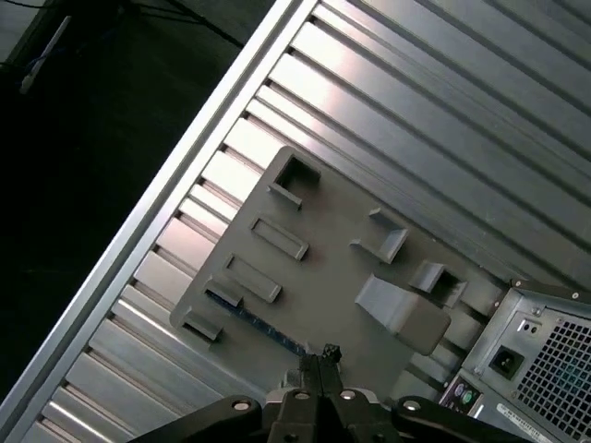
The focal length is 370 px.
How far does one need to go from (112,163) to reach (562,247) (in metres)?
1.215

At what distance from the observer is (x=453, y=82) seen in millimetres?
368

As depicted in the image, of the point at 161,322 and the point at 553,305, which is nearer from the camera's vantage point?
the point at 553,305

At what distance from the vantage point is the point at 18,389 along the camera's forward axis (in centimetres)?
35.0

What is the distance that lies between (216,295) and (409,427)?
249mm

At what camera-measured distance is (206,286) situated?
0.328m

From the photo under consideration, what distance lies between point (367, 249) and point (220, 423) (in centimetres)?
23.5

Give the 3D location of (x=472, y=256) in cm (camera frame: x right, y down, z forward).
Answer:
(17.8, 3.0, 36.3)

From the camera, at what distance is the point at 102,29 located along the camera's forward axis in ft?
3.907

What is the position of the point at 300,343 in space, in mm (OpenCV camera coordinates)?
(6, 113, 351)

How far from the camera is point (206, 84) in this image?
3.923 ft

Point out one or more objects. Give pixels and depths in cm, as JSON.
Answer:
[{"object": "slatted aluminium table", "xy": [443, 121], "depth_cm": 36.6}, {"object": "grey holder plate", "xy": [323, 268], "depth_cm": 35.4}]

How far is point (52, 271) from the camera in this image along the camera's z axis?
1.173m

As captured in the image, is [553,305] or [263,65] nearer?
[553,305]

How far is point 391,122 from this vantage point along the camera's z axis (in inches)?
14.42

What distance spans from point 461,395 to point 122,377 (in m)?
0.320

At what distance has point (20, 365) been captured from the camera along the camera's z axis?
115.7 cm
